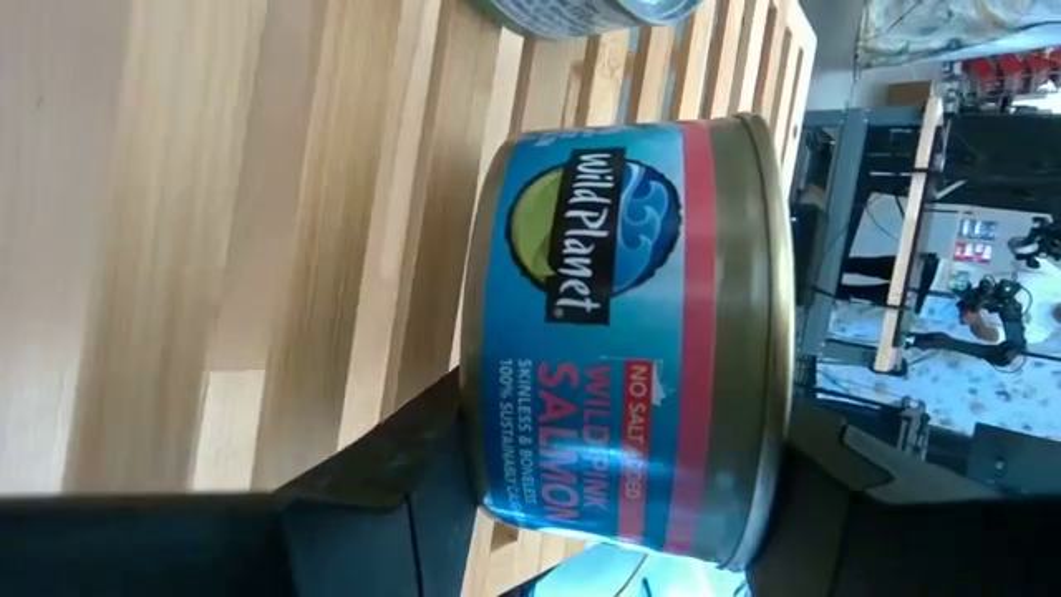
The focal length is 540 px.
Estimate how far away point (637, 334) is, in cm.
7.1
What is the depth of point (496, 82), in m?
0.132
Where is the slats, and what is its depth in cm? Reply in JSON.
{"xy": [481, 135], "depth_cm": 13.1}
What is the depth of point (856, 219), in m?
2.848
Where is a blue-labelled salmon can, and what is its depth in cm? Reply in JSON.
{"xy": [614, 315], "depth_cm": 7.1}
